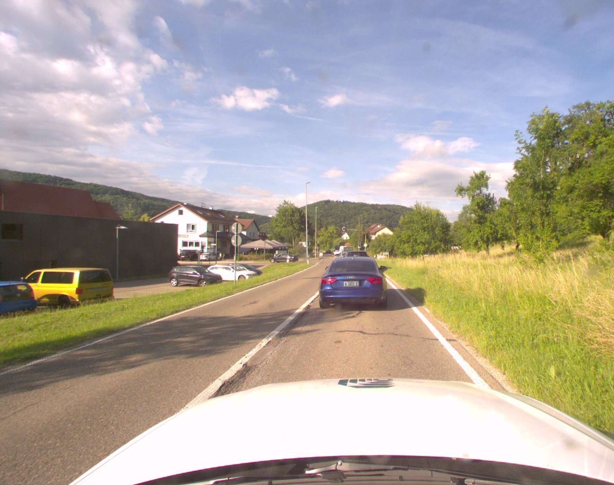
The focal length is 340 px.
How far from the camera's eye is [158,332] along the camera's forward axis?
7118mm

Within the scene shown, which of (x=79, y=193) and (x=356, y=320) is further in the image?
(x=79, y=193)

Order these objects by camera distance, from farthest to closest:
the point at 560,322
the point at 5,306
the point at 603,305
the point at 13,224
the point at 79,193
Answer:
the point at 79,193
the point at 13,224
the point at 5,306
the point at 560,322
the point at 603,305

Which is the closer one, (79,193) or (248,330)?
(248,330)

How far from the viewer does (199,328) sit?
7184 mm

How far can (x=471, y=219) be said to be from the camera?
101 ft

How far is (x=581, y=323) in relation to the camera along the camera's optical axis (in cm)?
464

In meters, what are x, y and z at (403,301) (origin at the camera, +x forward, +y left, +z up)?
(9.66, -2.94, -1.75)

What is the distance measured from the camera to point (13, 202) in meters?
73.7

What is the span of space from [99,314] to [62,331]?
2905 mm

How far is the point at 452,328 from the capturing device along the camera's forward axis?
20.1 feet

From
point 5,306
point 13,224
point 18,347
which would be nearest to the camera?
point 18,347

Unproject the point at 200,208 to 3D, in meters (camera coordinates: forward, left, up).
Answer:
(74.00, 20.99, 6.78)

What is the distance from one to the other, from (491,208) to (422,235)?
777 centimetres

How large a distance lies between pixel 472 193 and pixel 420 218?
6.45 metres

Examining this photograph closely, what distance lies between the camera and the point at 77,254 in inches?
1277

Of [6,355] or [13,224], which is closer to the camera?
[6,355]

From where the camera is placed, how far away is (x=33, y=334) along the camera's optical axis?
9.00 metres

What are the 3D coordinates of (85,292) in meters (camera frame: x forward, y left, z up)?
(18.16, 10.36, -2.43)

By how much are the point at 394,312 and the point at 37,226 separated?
3131cm

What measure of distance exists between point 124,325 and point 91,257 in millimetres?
29811

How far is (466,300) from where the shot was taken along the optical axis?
28.0ft

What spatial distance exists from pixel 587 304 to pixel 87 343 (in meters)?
8.22
